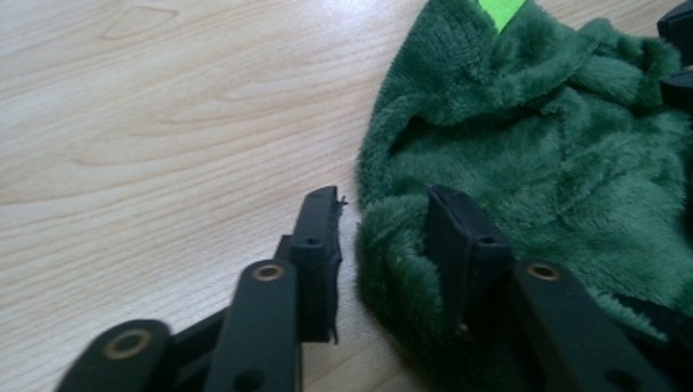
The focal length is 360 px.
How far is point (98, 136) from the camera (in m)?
0.126
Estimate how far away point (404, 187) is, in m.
0.101
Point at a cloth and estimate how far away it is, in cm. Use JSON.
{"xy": [523, 118], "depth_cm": 12.6}
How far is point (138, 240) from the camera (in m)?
0.112
